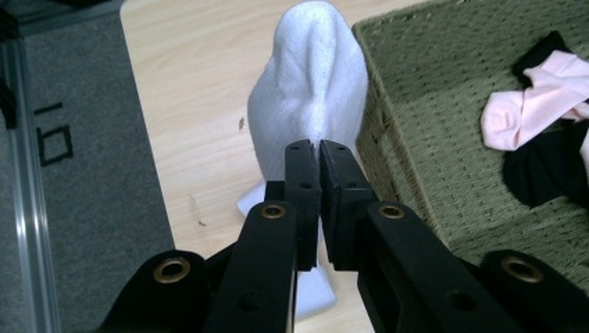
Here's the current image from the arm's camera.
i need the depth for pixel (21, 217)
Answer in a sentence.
Looking through the camera, pixel (21, 217) is about 95.7 centimetres away.
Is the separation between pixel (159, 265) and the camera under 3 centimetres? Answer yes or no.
no
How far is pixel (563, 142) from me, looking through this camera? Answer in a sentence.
Measured from the camera, pixel (563, 142) is 33.2 centimetres away.
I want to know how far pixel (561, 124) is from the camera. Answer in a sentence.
Looking through the camera, pixel (561, 124) is about 34.7 centimetres away.
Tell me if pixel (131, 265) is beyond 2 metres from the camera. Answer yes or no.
no
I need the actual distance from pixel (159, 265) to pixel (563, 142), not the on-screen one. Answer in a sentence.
distance from pixel (159, 265) to pixel (563, 142) is roughly 42.7 centimetres
